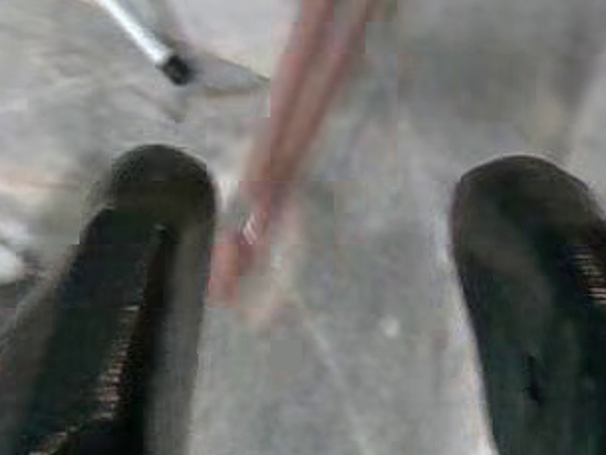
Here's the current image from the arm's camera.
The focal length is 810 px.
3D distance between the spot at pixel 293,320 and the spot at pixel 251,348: 4.9 centimeters
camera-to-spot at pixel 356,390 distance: 76.9 centimeters
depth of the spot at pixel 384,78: 83.6 centimeters
